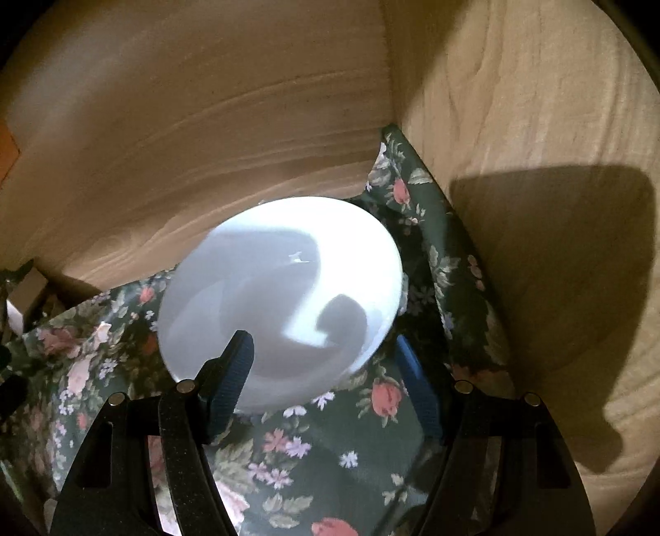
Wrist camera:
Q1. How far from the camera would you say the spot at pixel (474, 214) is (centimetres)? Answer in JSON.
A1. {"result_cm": 11}

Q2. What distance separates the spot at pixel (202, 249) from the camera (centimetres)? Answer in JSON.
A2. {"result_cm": 17}

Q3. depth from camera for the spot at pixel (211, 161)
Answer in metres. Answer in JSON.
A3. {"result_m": 0.17}

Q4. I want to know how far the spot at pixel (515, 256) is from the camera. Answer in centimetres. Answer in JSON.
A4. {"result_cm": 9}

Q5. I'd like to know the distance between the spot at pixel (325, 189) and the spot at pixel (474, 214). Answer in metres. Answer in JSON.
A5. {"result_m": 0.13}

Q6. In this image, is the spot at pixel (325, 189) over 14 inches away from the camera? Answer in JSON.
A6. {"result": false}

